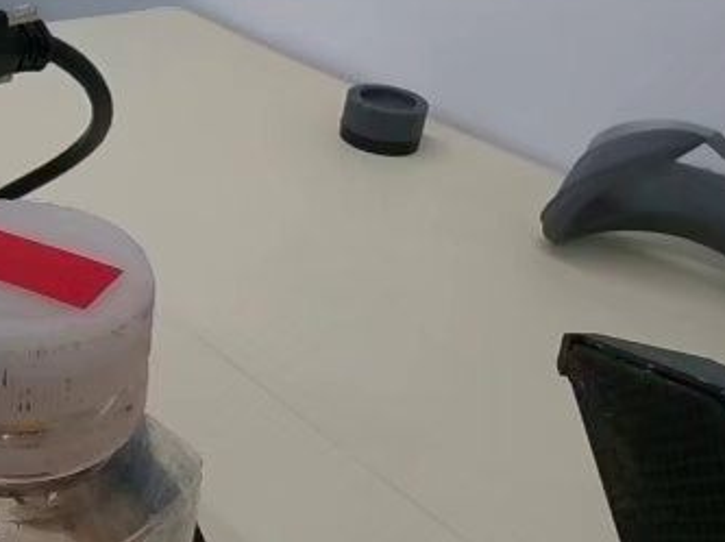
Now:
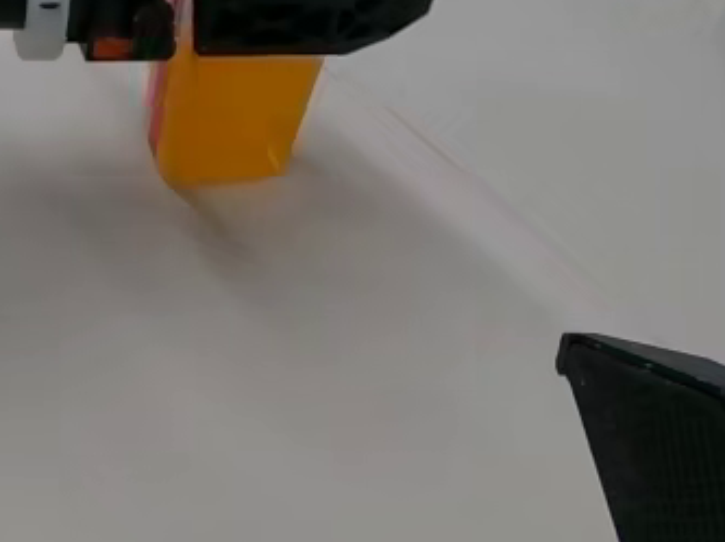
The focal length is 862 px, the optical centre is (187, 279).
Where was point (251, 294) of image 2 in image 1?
out of view
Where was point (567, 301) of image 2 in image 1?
[174, 350]
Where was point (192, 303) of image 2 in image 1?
out of view
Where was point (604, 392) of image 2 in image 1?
on the gripper
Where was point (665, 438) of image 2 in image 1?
on the gripper
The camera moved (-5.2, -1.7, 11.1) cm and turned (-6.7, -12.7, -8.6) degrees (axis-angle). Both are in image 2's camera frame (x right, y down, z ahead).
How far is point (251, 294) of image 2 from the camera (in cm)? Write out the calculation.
Match in image 1: out of view, so can't triangulate
Depth ≈ 29.3 cm
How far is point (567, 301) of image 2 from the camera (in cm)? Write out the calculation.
Match in image 1: (174, 350)
Lens distortion: small
Corrected for the turn = (174, 350) rotated by (6.7, 12.7, 8.6) degrees = (364, 261)
Parallax in x = 364 − 567 = -203 px
Pixels from centre = 364 − 187 = 177 px
Depth = (focal length × move right − pixels from centre × move ahead) ÷ parallax = (862 × (-5.2) − 177 × 11.1) ÷ (-203) = (-4482.4 − 1964.7) ÷ (-203) = -6447.1 ÷ (-203) = 31.8 cm
